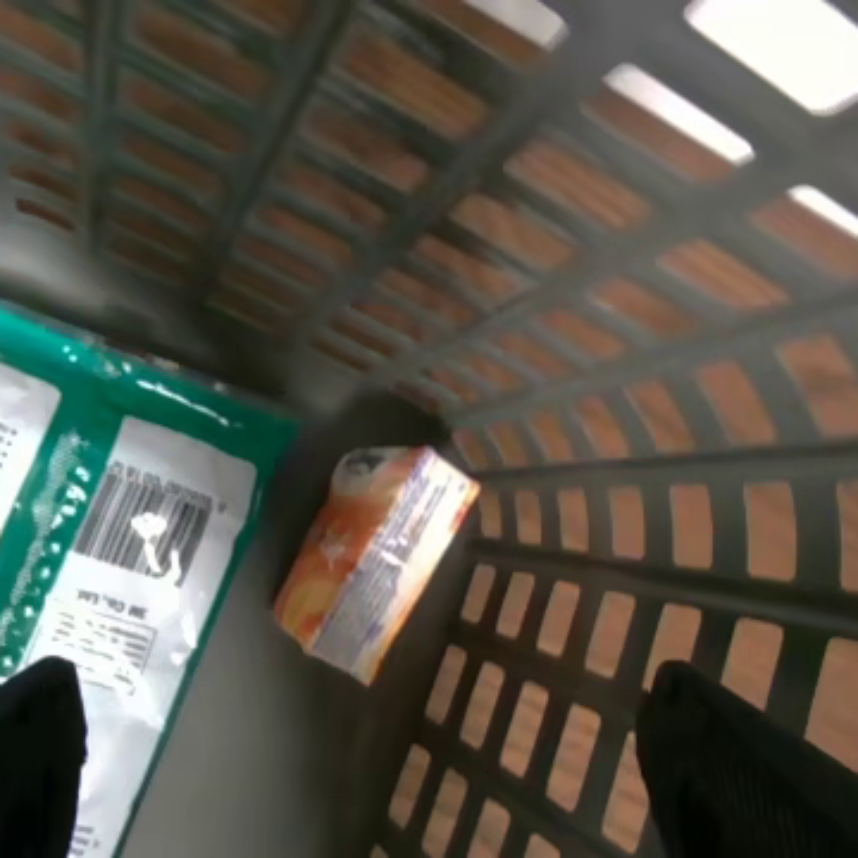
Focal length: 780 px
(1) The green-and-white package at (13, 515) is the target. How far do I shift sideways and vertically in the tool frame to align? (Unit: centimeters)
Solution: 10.4cm to the left / 5.5cm down.
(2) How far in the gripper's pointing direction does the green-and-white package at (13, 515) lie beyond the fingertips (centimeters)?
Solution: About 12.8cm.
